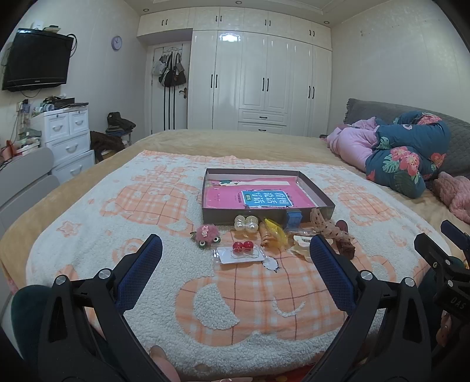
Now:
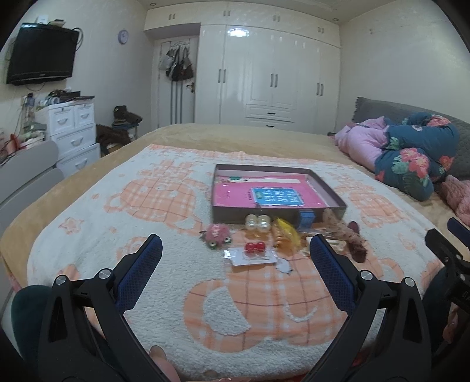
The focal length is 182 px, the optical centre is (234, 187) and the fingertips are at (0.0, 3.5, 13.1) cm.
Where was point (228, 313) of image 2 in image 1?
[217, 308]
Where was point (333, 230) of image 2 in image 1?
[320, 228]
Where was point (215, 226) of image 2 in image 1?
[204, 226]
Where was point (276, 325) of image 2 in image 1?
[264, 319]
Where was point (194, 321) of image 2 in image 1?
[185, 316]
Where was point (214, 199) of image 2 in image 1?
[205, 202]
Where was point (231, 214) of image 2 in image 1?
[220, 215]
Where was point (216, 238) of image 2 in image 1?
[205, 238]
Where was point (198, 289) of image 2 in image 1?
[189, 286]
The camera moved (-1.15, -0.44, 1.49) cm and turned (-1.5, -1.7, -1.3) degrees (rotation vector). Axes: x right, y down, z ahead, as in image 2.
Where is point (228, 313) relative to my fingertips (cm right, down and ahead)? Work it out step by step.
Match in image 1: (217, 308)
Lens distortion: too large to triangulate
Depth ≈ 17.4 cm
Right of the camera ≈ -0.7 cm
Down from the camera ≈ 14.8 cm
From the fingertips = (right, down, depth) − fingertips = (-0.7, 14.8, 17.4) − (0.0, 3.5, 13.1) = (-0.7, 11.3, 4.3) cm
Between the fingers? no
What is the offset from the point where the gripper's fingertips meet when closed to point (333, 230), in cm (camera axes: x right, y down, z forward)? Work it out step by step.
Match in image 1: (320, 228)
Lens distortion: too large to triangulate
Depth ≈ 28.3 cm
Right of the camera ≈ 17.7 cm
Down from the camera ≈ 7.7 cm
From the fingertips = (right, down, depth) − fingertips = (17.7, 7.7, 28.3) − (0.0, 3.5, 13.1) = (17.7, 4.2, 15.2) cm
Between the fingers? no
